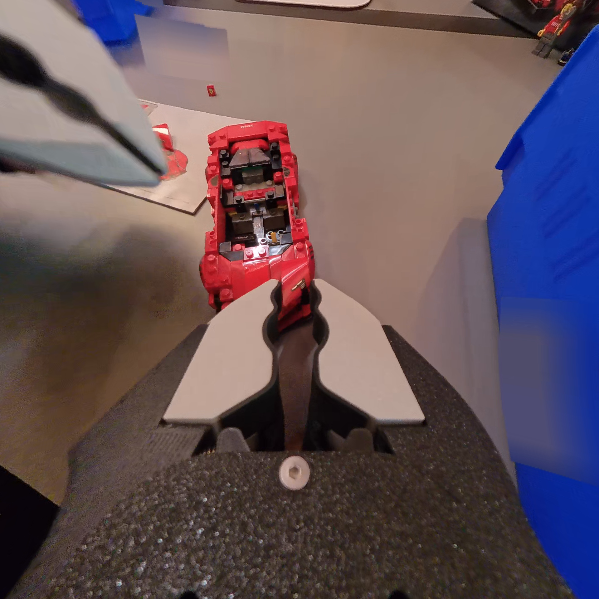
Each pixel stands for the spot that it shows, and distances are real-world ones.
[request] How far off is the spot at (x=256, y=225) from the spot at (x=372, y=197)?
[reply] 3.9 in
[request] Give me the range from the camera to the spot at (x=8, y=201).
[reply] 9.0 in
[request] I want to know how far the spot at (x=436, y=206) is from the spot at (x=536, y=256).
[reply] 3.6 in
[request] Give me the depth of the spot at (x=186, y=229).
[reply] 8.0 in
[request] Would you say the spot at (x=500, y=109) or the spot at (x=256, y=225) is farther from the camera?
[reply] The spot at (x=500, y=109)
[request] How much distance lies between the spot at (x=186, y=229) and the spot at (x=500, y=109), point to point?
[reply] 12.4 in
